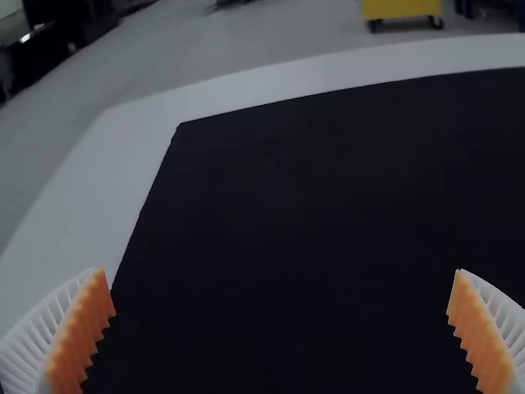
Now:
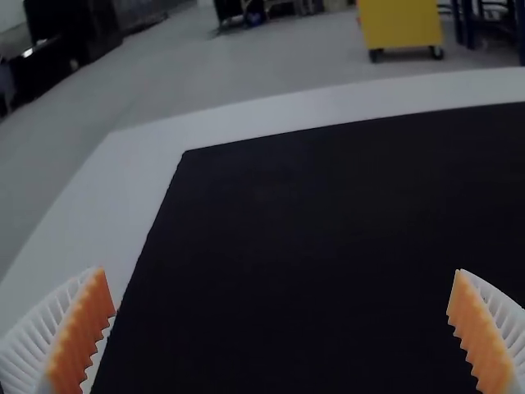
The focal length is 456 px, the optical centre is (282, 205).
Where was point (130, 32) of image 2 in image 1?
[126, 12]
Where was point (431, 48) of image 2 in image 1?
[430, 17]
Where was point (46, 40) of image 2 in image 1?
[43, 25]
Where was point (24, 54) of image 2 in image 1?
[21, 39]
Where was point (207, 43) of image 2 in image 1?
[204, 20]
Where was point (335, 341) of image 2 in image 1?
[339, 319]
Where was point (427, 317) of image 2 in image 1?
[437, 291]
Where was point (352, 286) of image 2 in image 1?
[355, 259]
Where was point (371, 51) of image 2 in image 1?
[369, 22]
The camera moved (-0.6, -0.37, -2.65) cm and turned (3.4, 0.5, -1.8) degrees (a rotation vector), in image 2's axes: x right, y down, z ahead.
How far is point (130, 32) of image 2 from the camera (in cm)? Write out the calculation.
Match in image 1: (126, 12)
Lens distortion: too large to triangulate
Estimated depth: about 836.5 cm
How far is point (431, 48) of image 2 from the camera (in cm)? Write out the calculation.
Match in image 1: (430, 17)
Lens distortion: too large to triangulate
Estimated depth: about 348.1 cm
